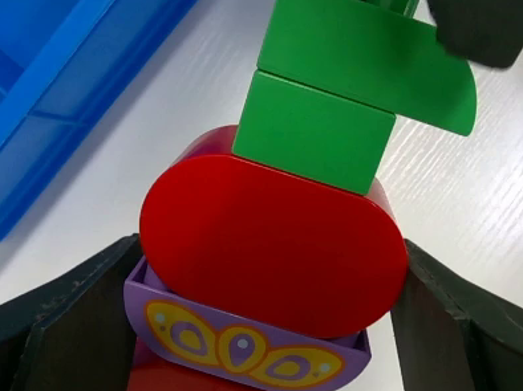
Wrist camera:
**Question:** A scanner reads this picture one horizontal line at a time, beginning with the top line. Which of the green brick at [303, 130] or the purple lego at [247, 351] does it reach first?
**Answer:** The green brick.

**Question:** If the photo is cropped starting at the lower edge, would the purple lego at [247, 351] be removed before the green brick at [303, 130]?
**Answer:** Yes.

